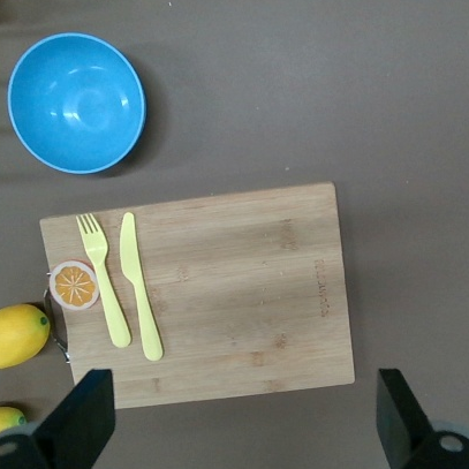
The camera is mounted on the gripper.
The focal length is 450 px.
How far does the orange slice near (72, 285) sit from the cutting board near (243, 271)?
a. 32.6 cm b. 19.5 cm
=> b
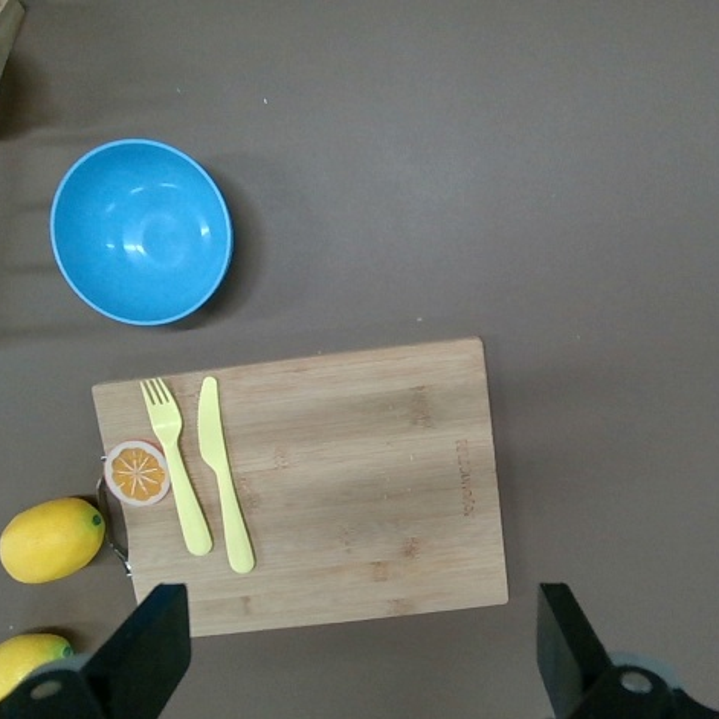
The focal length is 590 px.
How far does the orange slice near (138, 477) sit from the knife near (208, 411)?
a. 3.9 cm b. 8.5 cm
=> b
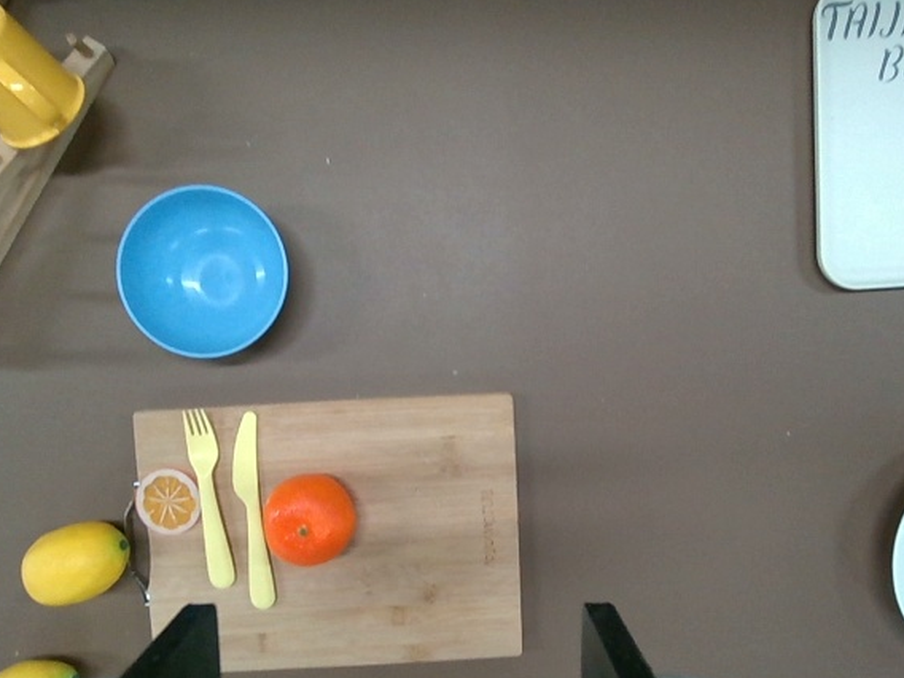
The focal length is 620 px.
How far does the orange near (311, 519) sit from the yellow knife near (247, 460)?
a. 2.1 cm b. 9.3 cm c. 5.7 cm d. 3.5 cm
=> b
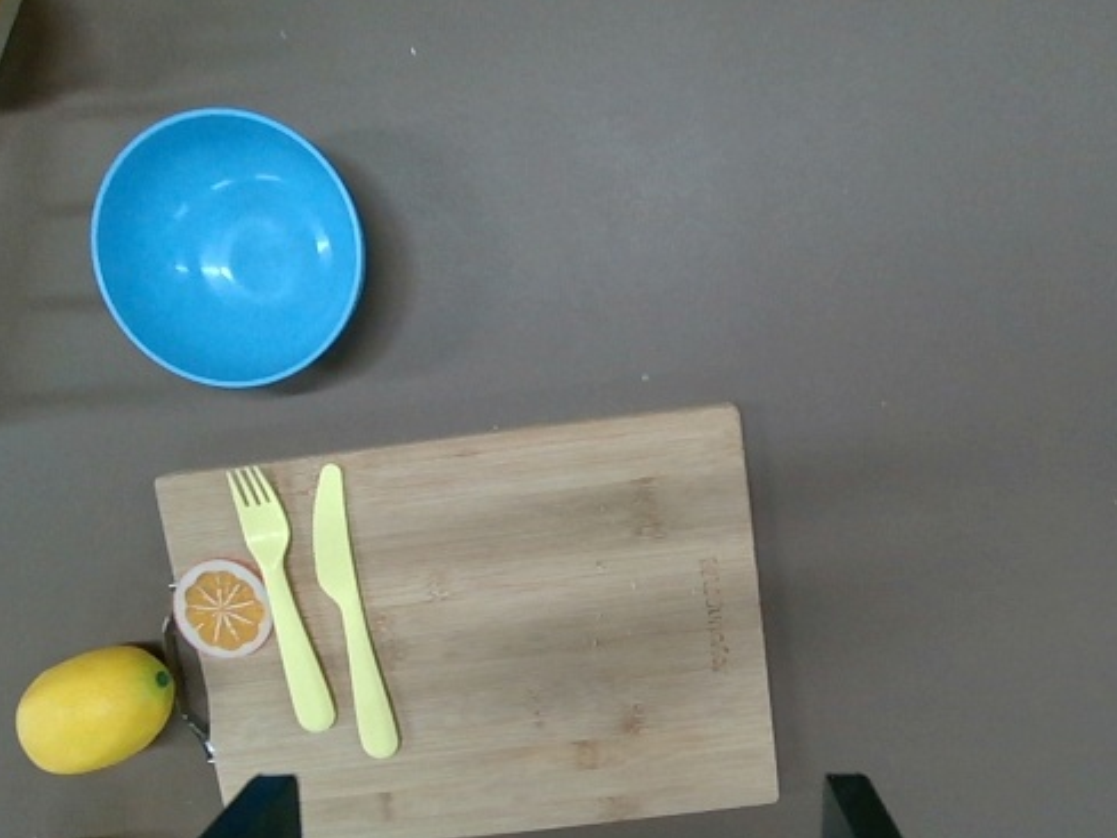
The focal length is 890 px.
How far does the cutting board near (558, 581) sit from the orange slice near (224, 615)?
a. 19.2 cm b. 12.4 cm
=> a
